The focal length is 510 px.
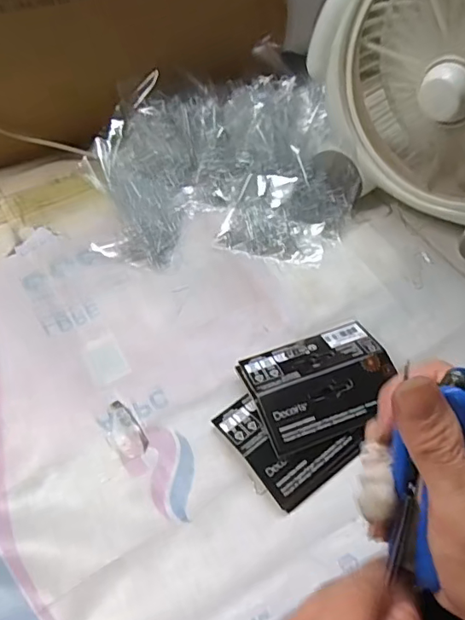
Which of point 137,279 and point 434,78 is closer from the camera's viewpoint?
point 434,78

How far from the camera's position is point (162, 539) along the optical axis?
330 mm

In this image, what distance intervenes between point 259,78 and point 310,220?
15.8 centimetres

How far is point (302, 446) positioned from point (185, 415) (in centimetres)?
9.1

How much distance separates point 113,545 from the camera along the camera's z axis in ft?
1.082

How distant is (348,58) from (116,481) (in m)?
0.365

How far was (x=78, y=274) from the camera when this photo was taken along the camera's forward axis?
449 millimetres

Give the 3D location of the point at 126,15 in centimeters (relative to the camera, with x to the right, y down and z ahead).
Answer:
(-9.3, -26.0, 45.4)

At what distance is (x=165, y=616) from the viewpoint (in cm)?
29.8

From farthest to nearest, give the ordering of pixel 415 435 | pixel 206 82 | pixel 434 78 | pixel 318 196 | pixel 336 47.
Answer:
1. pixel 206 82
2. pixel 318 196
3. pixel 336 47
4. pixel 434 78
5. pixel 415 435

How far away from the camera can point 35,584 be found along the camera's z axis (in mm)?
318

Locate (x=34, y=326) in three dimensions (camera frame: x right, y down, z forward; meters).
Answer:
(-0.162, 0.013, 0.421)

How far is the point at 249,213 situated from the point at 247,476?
23.1cm

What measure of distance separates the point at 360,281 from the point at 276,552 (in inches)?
8.80

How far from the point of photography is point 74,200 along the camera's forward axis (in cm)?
49.6

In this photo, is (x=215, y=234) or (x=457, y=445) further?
(x=215, y=234)

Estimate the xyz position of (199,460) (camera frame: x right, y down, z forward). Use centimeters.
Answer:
(-2.3, 10.5, 35.9)

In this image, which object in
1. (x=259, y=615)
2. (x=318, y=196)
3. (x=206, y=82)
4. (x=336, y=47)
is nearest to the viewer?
(x=259, y=615)

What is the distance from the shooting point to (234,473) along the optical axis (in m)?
0.351

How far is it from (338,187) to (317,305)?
0.114m

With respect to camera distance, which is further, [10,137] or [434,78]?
[10,137]

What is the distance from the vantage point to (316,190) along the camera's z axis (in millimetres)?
455

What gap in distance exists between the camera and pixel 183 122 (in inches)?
19.77
